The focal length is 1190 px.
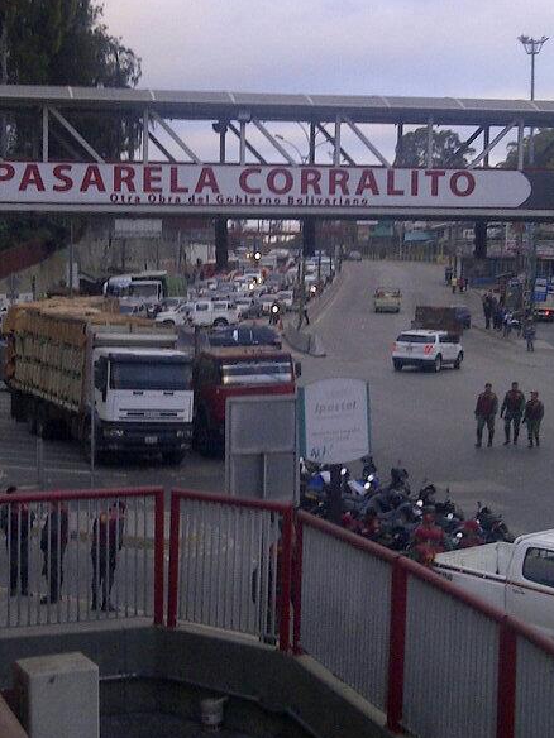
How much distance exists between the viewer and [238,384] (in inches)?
1076

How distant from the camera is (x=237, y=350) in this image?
28.2 metres

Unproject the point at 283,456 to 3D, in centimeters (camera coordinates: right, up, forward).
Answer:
(6, -82, 1110)

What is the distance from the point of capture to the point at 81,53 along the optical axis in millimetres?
46514

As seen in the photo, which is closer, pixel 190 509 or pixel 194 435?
pixel 190 509

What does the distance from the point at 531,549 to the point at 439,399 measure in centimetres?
2707

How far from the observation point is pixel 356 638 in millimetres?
7441

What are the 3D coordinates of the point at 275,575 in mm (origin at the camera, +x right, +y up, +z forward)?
(-13, -1425, 8199)

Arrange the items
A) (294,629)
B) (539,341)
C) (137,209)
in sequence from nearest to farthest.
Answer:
(294,629) < (137,209) < (539,341)

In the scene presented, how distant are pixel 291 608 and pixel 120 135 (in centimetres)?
2892

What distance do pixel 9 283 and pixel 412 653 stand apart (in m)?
65.8

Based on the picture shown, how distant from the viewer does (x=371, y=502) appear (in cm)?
1695

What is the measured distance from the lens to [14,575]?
825cm

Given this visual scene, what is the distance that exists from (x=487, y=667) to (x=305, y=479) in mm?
12838

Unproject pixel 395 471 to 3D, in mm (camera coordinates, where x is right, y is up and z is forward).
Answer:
(1884, -1642, 18963)

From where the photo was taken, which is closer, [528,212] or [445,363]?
[528,212]

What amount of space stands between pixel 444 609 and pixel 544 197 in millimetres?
17805

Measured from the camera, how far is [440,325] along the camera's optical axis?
6367cm

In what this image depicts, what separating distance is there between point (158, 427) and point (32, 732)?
2059 centimetres

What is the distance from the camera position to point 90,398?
25.8 m

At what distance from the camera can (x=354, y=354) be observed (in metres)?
55.4

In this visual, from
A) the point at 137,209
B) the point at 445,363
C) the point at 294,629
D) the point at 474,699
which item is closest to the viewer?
the point at 474,699

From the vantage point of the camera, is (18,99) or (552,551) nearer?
(552,551)
